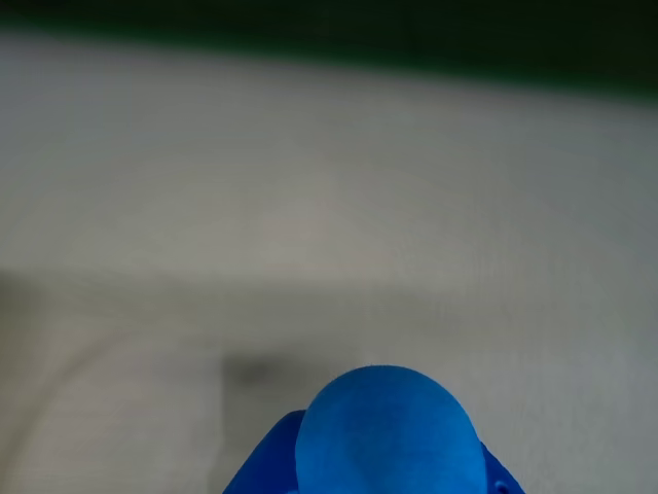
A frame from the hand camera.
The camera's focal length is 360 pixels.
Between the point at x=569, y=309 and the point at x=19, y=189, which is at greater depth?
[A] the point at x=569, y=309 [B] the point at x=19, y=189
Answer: A
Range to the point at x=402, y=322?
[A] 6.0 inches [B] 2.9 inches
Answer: A
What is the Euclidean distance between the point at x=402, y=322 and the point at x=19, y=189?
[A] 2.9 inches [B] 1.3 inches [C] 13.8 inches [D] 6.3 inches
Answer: D
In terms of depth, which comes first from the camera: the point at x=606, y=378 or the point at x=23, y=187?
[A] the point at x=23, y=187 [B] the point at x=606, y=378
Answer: A
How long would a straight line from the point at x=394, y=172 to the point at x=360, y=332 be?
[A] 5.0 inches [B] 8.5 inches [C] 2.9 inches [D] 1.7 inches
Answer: C
